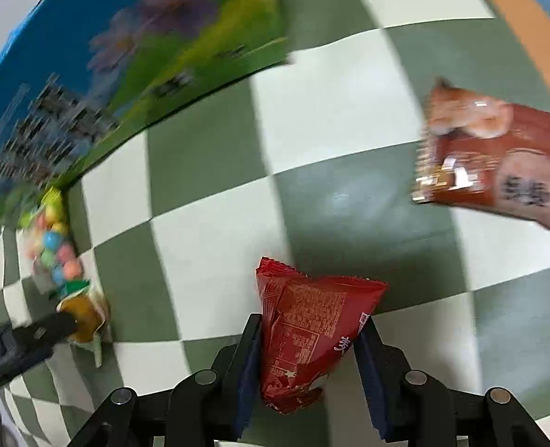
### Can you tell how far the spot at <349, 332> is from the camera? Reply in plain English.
The estimated depth of the spot at <349, 332> from the camera is 9 centimeters.

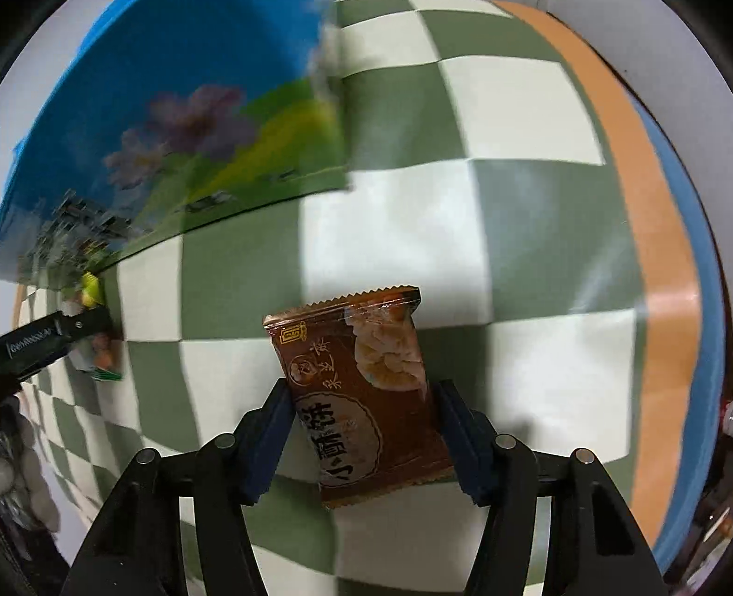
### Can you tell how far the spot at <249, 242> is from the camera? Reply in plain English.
The estimated depth of the spot at <249, 242> from the camera is 14 centimeters.

